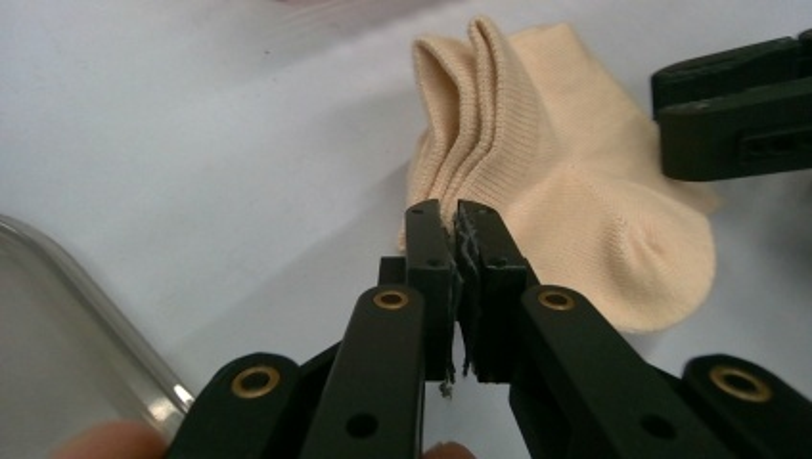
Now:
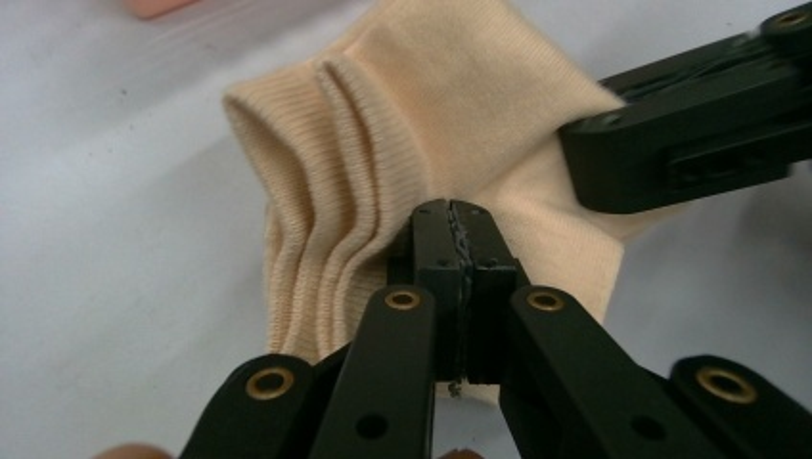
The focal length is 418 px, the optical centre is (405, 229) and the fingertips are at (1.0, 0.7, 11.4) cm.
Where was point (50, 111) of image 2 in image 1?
[209, 61]
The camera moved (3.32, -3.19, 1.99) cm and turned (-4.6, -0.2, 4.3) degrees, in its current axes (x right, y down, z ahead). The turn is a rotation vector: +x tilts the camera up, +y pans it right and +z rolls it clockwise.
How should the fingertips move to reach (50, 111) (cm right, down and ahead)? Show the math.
Match in image 1: (209, 61)
Lens distortion: small
Corrected for the turn = (209, 61) rotated by (4.6, 0.2, -4.3) degrees = (190, 37)
Shift in x = 190 - 50 = 140 px
Pixels from centre = 190 - 405 = -215 px
Depth = (focal length * move right - pixels from centre * move ahead) / shift = (418 * 3.32 - (-215) * 1.99) / 140 = (1387.76 - (-427.85)) / 140 = 1815.61 / 140 = 13.0 cm
Right of the camera ≈ -11.2 cm
Down from the camera ≈ -3.7 cm
From the fingertips = (right, down, depth) - fingertips = (-11.2, -3.7, 13.0) - (1.0, 0.7, 11.4) = (-12.2, -4.4, 1.6) cm
Between the fingers? no
